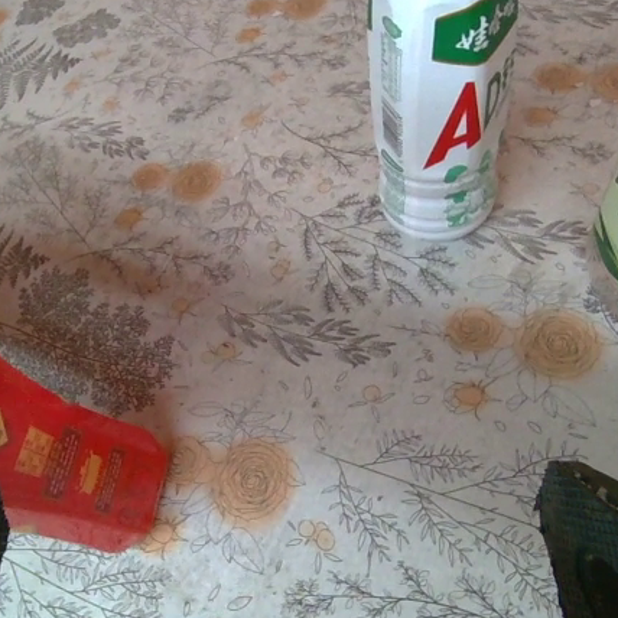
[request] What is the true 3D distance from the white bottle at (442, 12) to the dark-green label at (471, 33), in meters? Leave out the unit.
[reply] 0.015
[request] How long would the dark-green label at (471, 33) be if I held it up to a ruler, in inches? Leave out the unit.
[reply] 1.6
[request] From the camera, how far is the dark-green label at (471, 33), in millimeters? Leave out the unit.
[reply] 217
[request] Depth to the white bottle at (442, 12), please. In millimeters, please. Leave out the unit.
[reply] 211
